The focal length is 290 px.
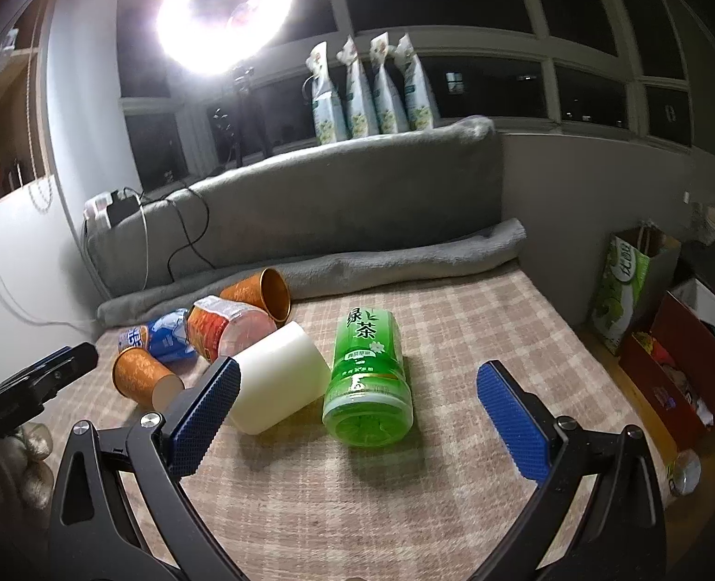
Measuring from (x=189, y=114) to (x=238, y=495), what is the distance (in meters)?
1.243

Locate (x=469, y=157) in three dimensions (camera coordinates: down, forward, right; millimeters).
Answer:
(-179, 335, 152)

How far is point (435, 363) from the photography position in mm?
256

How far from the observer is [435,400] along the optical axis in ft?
0.723

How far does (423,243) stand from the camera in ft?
1.327

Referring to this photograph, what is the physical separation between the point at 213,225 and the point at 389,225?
0.265 meters

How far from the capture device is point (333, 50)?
77.4 cm

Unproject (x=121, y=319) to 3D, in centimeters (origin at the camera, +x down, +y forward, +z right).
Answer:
(6.2, 41.9, -46.6)

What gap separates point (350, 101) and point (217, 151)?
2.719ft

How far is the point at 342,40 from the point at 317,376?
1121 mm

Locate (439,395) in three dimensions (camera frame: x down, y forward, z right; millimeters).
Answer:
(89, 223, 69)

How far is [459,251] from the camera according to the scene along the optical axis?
0.346 metres

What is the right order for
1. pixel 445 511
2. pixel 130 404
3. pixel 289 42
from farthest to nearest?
pixel 289 42, pixel 130 404, pixel 445 511

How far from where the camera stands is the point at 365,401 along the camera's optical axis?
0.544ft

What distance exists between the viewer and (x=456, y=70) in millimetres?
821

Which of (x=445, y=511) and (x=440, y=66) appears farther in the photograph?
(x=440, y=66)

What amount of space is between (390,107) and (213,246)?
1.278 ft

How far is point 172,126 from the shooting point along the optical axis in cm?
82.0

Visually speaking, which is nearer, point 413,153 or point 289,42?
point 413,153

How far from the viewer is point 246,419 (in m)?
0.194

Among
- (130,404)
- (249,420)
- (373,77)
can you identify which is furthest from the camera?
(373,77)

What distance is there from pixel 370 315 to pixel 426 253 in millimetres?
144

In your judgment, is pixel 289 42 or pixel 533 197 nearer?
pixel 533 197
